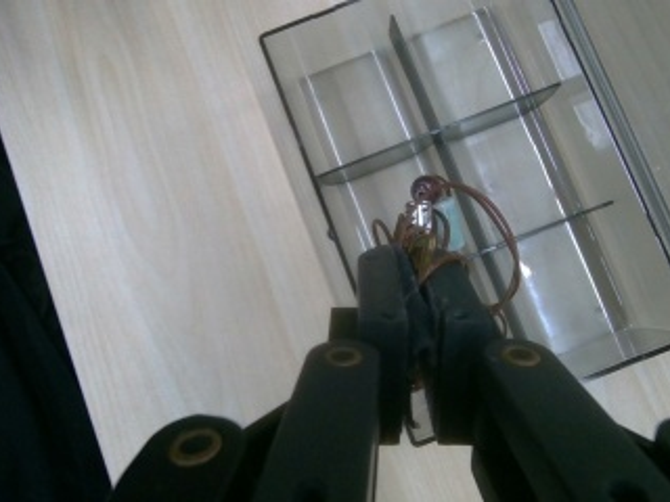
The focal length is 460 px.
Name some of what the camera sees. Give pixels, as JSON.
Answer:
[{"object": "clear compartment box", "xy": [359, 78]}, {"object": "brown necklace", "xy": [463, 222]}]

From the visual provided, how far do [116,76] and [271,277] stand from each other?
0.138 m

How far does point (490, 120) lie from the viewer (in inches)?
8.51

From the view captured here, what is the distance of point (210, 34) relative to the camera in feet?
0.811

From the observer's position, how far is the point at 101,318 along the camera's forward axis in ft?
0.791

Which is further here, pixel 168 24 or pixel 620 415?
pixel 168 24

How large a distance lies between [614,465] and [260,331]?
19.6 centimetres

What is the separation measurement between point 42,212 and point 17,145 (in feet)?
0.131

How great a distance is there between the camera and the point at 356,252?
9.02 inches

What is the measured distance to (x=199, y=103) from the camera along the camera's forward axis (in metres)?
0.244

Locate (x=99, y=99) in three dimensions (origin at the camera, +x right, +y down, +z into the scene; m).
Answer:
(-0.126, -0.082, 0.251)

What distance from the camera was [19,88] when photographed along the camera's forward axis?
256mm

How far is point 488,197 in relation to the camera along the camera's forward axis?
0.223m

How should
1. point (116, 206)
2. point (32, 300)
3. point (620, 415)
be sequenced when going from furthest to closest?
point (32, 300), point (116, 206), point (620, 415)

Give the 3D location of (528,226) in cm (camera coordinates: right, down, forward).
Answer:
(9.6, -1.2, 22.0)

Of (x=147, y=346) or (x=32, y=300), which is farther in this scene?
(x=32, y=300)

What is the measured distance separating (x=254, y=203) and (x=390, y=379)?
171mm

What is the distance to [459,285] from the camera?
0.301ft
